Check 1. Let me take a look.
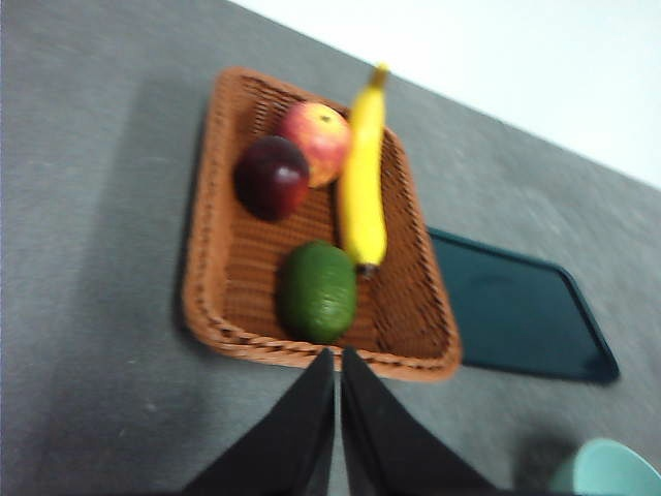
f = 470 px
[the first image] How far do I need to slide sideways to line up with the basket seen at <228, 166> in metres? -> 0.088 m left.
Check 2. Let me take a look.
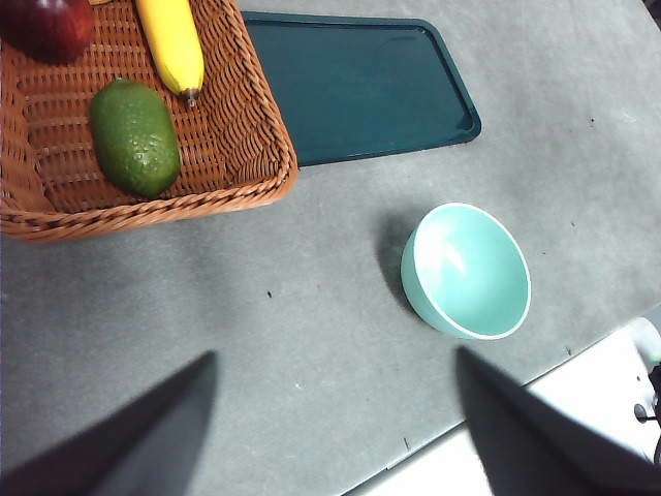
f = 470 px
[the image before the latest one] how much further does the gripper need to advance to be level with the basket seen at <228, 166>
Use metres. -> About 0.266 m.
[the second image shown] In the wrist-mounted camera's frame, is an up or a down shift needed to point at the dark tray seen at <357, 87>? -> Up.
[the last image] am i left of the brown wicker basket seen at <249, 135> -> No.
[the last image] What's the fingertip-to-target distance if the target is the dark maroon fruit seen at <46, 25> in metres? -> About 0.316 m.
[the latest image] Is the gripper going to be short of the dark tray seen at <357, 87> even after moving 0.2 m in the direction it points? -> Yes.
